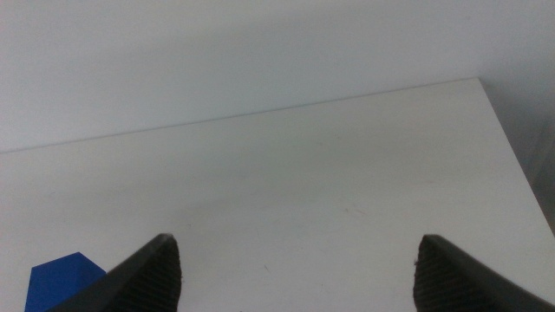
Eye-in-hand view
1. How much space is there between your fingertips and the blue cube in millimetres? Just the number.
354
